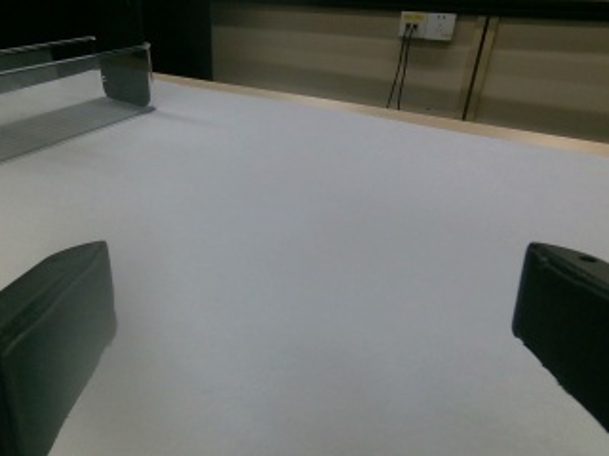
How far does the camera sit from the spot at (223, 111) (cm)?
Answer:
46.8 cm.
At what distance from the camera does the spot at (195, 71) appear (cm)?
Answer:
144.3 cm.
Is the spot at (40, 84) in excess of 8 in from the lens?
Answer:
Yep.
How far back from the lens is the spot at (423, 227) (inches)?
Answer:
11.0 in.
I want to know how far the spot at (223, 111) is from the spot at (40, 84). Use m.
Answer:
0.185 m.
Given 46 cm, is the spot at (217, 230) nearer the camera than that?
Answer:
Yep.
